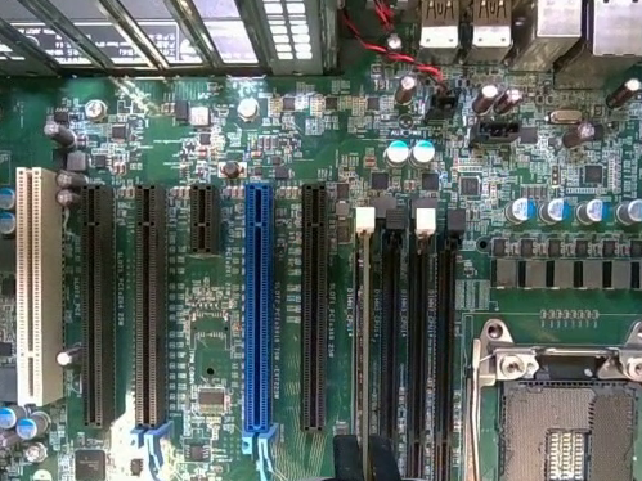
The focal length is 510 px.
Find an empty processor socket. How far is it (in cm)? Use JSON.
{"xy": [569, 432], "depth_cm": 18.8}
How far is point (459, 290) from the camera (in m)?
0.190
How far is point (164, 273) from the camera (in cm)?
19.0
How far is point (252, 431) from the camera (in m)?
0.185
